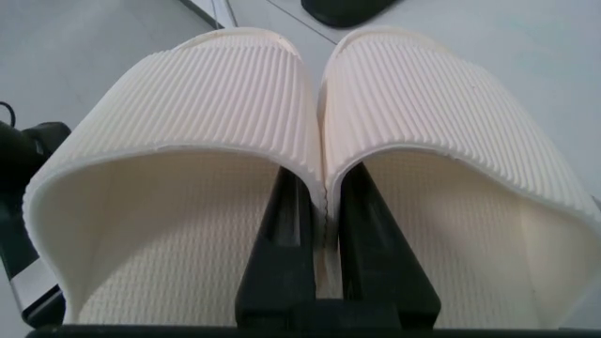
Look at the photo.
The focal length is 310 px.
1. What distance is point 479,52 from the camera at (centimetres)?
25.1 centimetres
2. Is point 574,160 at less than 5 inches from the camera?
no
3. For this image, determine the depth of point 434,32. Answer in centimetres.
26.8 centimetres
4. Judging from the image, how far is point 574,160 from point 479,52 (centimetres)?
10.7 centimetres
